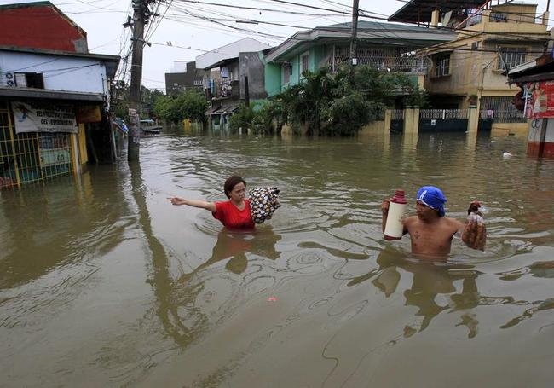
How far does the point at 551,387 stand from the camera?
7.74 feet

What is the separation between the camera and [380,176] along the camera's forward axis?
10406 mm

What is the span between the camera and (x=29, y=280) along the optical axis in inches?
169

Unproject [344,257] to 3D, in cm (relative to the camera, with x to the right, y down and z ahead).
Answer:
(76, 72, 473)

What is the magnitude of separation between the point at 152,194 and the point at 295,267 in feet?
17.7

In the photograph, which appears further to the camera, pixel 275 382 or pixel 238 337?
pixel 238 337

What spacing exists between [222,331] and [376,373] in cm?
116

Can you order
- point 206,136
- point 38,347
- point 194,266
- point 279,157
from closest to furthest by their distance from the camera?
1. point 38,347
2. point 194,266
3. point 279,157
4. point 206,136

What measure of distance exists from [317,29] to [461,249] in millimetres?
25040

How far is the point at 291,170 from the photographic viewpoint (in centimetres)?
1223

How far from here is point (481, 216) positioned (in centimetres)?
382

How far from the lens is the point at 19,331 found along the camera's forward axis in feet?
10.5

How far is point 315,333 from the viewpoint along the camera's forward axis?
3.03 metres

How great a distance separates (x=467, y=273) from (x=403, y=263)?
0.61m

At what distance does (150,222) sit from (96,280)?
246cm

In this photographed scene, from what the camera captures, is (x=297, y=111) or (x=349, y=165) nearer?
(x=349, y=165)

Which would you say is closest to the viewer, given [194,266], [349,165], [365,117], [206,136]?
[194,266]

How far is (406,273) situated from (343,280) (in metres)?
0.63

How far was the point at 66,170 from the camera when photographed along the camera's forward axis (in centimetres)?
1216

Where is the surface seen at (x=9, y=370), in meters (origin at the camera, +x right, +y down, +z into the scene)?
(-1.70, 1.12, 2.68)

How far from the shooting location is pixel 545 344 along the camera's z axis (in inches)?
110

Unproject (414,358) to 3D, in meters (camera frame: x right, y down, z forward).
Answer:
(0.88, 1.05, 2.69)
